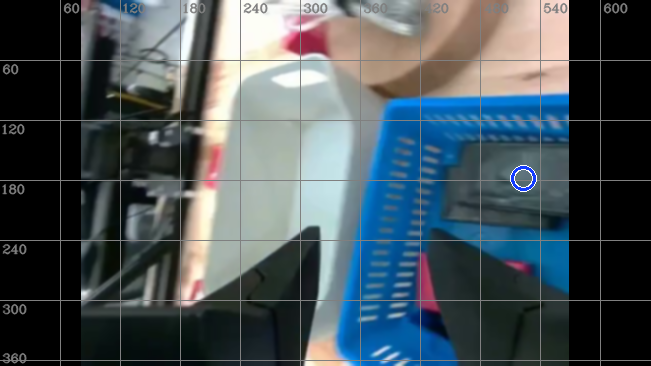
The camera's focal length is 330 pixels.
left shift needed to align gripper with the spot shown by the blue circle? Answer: Nope.
